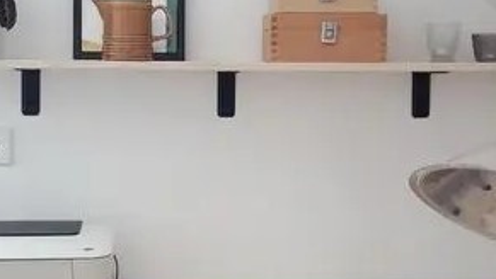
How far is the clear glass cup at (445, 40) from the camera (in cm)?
239.8
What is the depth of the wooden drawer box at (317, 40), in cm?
233.6
